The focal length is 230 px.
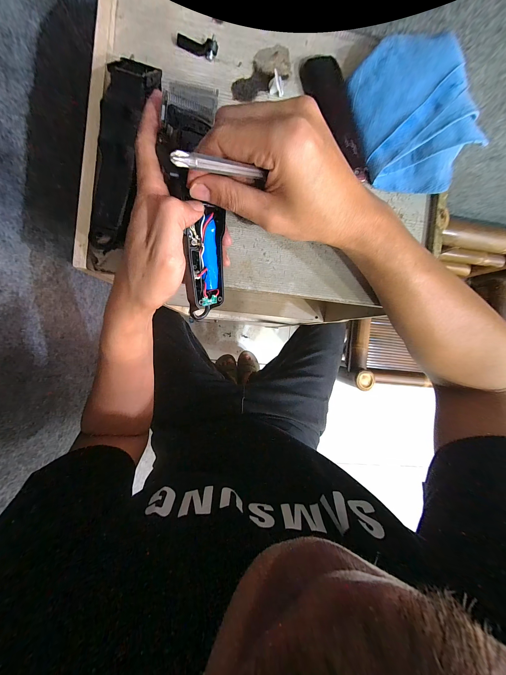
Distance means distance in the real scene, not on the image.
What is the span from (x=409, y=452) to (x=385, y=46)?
1.653 feet

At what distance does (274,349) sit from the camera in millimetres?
1159

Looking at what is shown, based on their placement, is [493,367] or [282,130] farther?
[493,367]

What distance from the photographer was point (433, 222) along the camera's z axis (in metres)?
0.268

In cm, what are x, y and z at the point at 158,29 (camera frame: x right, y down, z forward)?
(-9.9, -32.3, 23.7)

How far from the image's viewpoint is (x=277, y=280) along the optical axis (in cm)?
26.0

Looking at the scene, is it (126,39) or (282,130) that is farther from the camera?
(126,39)

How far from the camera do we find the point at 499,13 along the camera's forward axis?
0.830 feet

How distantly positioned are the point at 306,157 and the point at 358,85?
0.203 m

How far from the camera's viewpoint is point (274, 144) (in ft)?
0.449

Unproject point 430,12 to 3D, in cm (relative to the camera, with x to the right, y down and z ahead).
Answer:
(20.2, -37.1, 25.8)

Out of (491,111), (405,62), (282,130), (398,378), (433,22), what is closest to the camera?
(282,130)

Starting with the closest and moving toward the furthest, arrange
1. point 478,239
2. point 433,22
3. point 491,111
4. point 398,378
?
1. point 433,22
2. point 491,111
3. point 478,239
4. point 398,378

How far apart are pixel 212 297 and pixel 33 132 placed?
37.1cm

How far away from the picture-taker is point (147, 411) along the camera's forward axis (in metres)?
0.343

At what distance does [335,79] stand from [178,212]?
0.258 meters

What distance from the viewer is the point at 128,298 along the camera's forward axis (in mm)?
197

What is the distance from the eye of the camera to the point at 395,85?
231 millimetres

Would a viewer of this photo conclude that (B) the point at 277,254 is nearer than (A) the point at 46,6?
Yes

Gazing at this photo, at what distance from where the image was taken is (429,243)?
26.8 centimetres

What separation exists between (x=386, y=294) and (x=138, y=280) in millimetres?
231

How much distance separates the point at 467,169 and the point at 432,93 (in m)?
0.359

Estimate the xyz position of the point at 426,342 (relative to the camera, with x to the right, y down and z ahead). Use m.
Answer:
(0.187, 0.005, 0.244)
